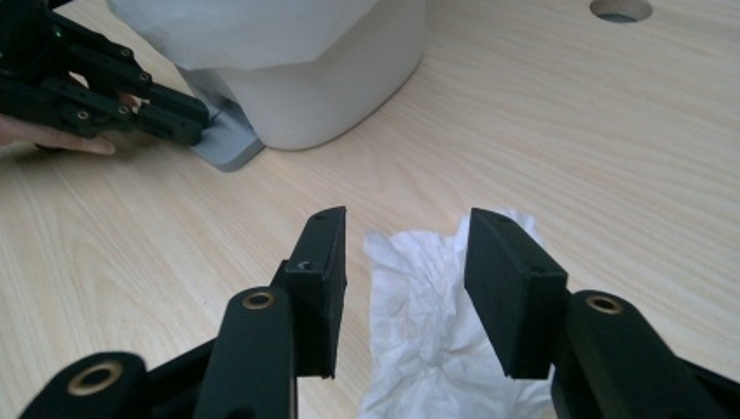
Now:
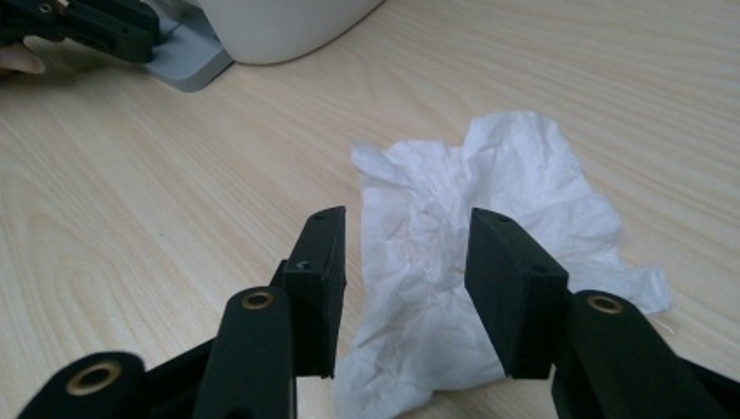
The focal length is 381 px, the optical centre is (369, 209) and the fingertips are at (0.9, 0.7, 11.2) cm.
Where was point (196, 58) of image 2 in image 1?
[235, 144]
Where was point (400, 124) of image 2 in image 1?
[404, 213]
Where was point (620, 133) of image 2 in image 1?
[586, 229]
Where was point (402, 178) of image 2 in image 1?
[404, 266]
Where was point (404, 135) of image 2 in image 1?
[407, 223]
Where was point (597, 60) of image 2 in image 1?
[571, 160]
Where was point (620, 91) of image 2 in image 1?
[588, 190]
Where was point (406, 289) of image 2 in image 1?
[404, 364]
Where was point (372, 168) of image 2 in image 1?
[380, 258]
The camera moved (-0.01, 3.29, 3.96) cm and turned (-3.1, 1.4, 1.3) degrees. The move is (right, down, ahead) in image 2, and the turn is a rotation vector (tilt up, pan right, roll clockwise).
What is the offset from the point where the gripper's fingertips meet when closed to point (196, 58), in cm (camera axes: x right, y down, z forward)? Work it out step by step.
Same point in image 1: (235, 144)
Lens distortion: small
Corrected for the turn = (235, 144) rotated by (3.1, -1.4, -1.3) degrees = (221, 125)
Disparity in y = 125 - 58 = 67 px
Pixels from centre = 125 - 209 = -84 px
Depth = (focal length * move down - pixels from centre * move ahead) / disparity = (381 * 3.29 - (-84) * 3.96) / 67 = (1253.49 - (-332.64)) / 67 = 1586.13 / 67 = 23.7 cm
Right of the camera = (x - centre x) * depth / focal length = (196 - 369) * 23.7 / 381 = -10.8 cm
Down from the camera = (y - centre y) * depth / focal length = (58 - 209) * 23.7 / 381 = -9.4 cm
From the fingertips = (right, down, depth) - fingertips = (-10.8, -9.4, 23.7) - (0.9, 0.7, 11.2) = (-11.7, -10.1, 12.5) cm
Would closing now pinch that exact spot? no
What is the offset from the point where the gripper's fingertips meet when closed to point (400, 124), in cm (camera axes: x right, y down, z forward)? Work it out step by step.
Same point in image 1: (404, 213)
Lens distortion: small
Corrected for the turn = (404, 213) rotated by (3.1, -1.4, -1.3) degrees = (395, 192)
Disparity in y = 192 - 124 = 68 px
Pixels from centre = 192 - 209 = -17 px
Depth = (focal length * move down - pixels from centre * move ahead) / disparity = (381 * 3.29 - (-17) * 3.96) / 68 = (1253.49 - (-67.32)) / 68 = 1320.81 / 68 = 19.4 cm
Right of the camera = (x - centre x) * depth / focal length = (400 - 369) * 19.4 / 381 = 1.6 cm
Down from the camera = (y - centre y) * depth / focal length = (124 - 209) * 19.4 / 381 = -4.3 cm
From the fingertips = (right, down, depth) - fingertips = (1.6, -4.3, 19.4) - (0.9, 0.7, 11.2) = (0.7, -5.0, 8.2) cm
Would closing now pinch that exact spot? no
